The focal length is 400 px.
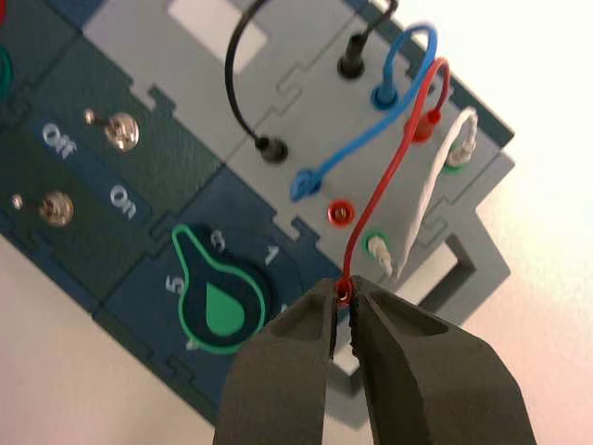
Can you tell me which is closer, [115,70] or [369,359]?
[369,359]

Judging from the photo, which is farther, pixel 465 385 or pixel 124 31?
pixel 124 31

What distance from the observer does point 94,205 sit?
0.695 feet

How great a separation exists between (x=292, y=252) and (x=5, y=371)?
271 millimetres

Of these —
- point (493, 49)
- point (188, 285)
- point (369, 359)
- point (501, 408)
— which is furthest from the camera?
point (493, 49)

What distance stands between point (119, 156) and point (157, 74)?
4.6 cm

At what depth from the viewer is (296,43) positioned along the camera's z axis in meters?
0.20

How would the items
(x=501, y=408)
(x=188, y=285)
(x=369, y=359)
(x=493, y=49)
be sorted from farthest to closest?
(x=493, y=49), (x=188, y=285), (x=369, y=359), (x=501, y=408)

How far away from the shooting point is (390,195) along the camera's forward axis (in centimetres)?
19.7

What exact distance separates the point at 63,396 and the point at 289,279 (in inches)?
9.23

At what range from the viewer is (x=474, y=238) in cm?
19.5

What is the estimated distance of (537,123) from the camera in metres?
0.27

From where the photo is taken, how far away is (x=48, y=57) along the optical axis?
0.682 ft

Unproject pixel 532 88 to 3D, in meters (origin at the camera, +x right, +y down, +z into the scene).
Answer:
(0.167, -0.095, 0.267)

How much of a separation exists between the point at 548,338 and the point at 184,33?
31.2 centimetres

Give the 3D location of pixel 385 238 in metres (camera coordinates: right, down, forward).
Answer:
(0.046, 0.008, 0.199)

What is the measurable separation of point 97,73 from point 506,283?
291 millimetres

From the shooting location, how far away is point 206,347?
189 millimetres

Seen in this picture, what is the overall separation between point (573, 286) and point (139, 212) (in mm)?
295

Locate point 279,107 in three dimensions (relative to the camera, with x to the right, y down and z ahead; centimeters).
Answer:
(-0.8, -5.8, 19.9)

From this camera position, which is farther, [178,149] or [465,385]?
[178,149]

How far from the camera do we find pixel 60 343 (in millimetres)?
313

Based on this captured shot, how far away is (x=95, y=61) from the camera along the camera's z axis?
20.6 cm
